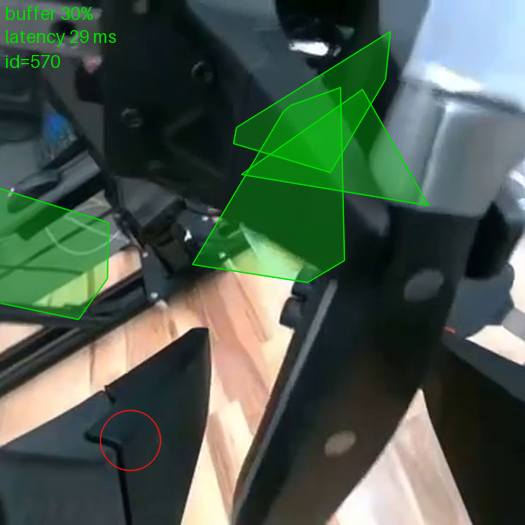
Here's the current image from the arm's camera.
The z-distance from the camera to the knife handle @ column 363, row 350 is 7.0 centimeters.
